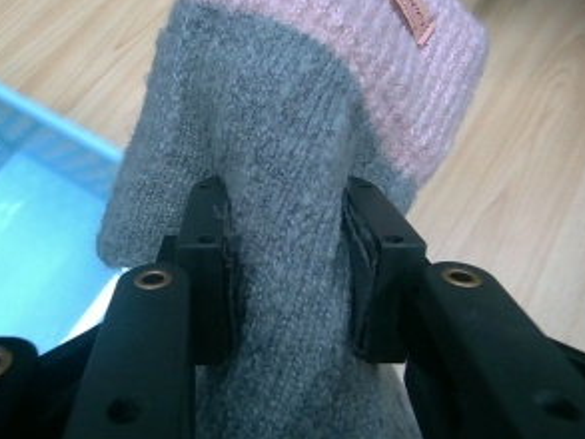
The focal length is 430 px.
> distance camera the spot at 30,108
Roughly 20.8 cm
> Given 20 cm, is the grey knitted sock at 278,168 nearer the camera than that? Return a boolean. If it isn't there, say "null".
True
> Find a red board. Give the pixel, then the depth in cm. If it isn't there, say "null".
null
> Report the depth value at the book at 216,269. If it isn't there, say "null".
null
